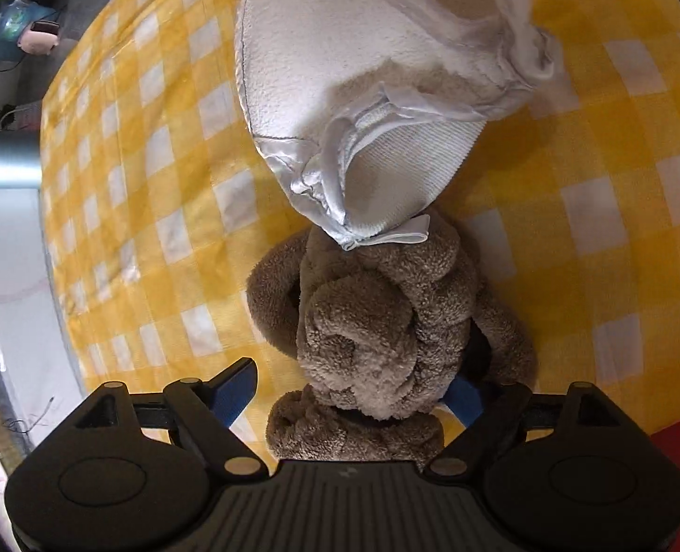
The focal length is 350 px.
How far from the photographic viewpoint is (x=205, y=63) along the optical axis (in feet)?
0.469

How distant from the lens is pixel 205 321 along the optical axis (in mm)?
158

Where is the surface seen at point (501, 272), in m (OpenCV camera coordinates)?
(0.052, -0.001, 0.106)

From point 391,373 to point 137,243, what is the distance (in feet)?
0.517

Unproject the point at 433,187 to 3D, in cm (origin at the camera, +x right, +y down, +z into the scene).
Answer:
(2.3, -2.2, 8.4)

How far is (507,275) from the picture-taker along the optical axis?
106mm

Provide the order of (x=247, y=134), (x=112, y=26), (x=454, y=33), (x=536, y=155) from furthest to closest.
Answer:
(x=112, y=26), (x=247, y=134), (x=536, y=155), (x=454, y=33)

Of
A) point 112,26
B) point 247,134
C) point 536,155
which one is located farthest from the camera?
point 112,26

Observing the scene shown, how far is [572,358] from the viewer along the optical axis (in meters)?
0.100

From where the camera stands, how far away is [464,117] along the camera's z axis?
74 millimetres

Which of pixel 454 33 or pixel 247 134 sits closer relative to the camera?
pixel 454 33

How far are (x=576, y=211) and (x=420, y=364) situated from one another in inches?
2.78

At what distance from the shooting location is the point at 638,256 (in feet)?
0.282

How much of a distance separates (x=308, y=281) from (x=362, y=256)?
1.7cm

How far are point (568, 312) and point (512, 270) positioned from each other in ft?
0.081

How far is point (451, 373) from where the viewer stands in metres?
0.097

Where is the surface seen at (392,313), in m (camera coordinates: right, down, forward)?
(0.013, 0.009, 0.088)

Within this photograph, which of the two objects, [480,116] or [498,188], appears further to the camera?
[498,188]

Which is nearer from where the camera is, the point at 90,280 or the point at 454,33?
the point at 454,33

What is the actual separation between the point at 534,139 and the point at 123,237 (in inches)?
8.23

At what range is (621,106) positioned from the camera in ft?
0.264

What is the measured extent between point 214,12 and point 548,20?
15.8 cm

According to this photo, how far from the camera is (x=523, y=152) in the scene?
9.8cm
